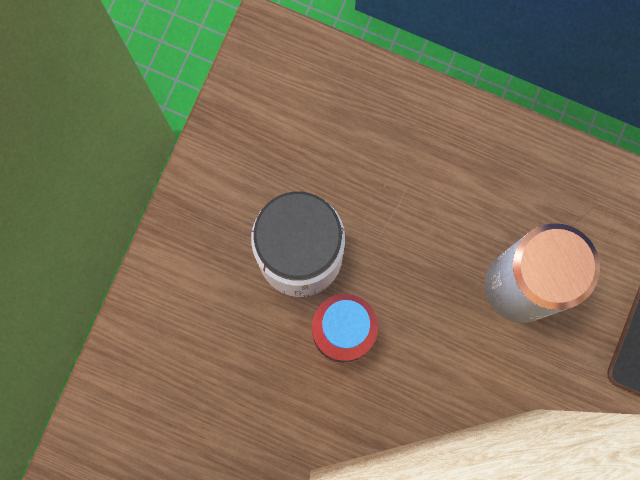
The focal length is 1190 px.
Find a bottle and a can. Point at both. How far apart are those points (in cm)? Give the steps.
Bottle: pixel (344, 328), depth ~ 74.5 cm
Can: pixel (543, 274), depth ~ 71.8 cm
Difference in the image plane ~ 12.5 cm
Depth difference = 74.5 - 71.8 = 2.7 cm
Total distance = sqrt(difference in the image plane**2 + depth difference**2) = sqrt(12.5**2 + 2.7**2) = 12.8 cm
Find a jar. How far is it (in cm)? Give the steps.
Location: (298, 243)
Opposite edges: (255, 258), (343, 229)
Span in pixels = sqrt((343 - 255)**2 + (258 - 229)**2) = 93 px
Real span ~ 5.9 cm
Depth = focal length * real span / span in pixels = 1190 * 5.9 / 93 = 75.5 cm
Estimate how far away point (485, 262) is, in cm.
85.4
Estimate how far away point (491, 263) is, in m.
0.854
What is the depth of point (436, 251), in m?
0.855
